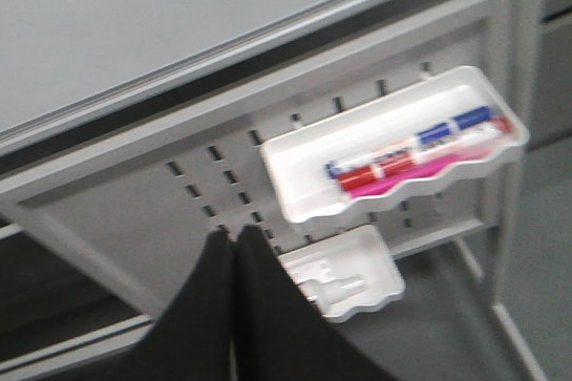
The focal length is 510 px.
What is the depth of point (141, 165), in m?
0.444
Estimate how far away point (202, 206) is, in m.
0.513
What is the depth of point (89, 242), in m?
0.510
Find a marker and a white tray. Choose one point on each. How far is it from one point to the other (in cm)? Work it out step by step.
Marker: pixel (419, 141), depth: about 43.1 cm
White tray: pixel (295, 156), depth: about 45.4 cm
Gap in the image plane: about 10.2 cm
Depth gap = 45.4 - 43.1 = 2.3 cm
Total distance = sqrt(gap in the image plane^2 + depth gap^2) = sqrt(10.2^2 + 2.3^2) = 10.5 cm
